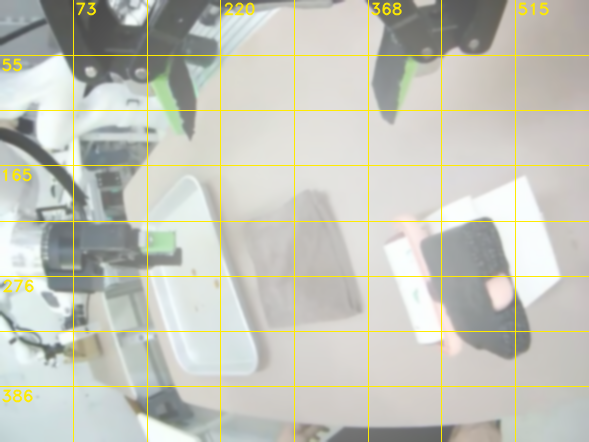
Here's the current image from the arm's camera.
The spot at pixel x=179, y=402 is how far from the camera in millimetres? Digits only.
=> 2998
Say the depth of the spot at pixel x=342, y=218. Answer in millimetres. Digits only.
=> 394
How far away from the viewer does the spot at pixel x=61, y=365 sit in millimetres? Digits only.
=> 2670
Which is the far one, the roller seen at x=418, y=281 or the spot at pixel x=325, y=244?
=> spot at pixel x=325, y=244
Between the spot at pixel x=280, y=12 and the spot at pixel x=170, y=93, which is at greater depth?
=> spot at pixel x=280, y=12
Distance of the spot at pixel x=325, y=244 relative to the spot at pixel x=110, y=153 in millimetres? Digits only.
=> 2299
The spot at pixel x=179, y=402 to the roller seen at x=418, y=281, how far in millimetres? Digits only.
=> 3652
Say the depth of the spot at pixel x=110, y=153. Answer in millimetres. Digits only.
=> 2206
